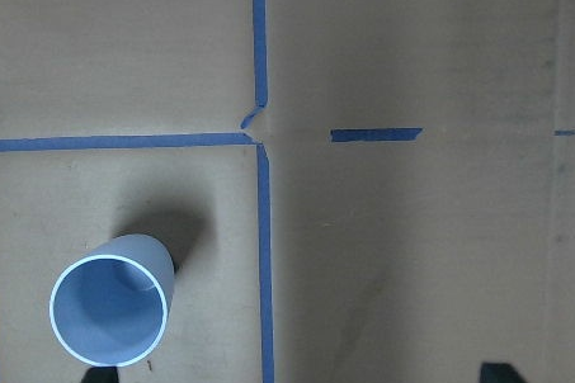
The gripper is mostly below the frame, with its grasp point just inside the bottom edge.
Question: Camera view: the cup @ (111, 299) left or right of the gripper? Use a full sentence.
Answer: Horizontally, the cup @ (111, 299) is offset from the gripper to the left.

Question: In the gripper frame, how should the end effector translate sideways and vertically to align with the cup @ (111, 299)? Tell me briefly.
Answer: Go 5.1 in to the left and 3.5 in down.

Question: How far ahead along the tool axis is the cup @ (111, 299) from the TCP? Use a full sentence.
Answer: The approach depth from the fingertips to the cup @ (111, 299) is about 12.1 in.

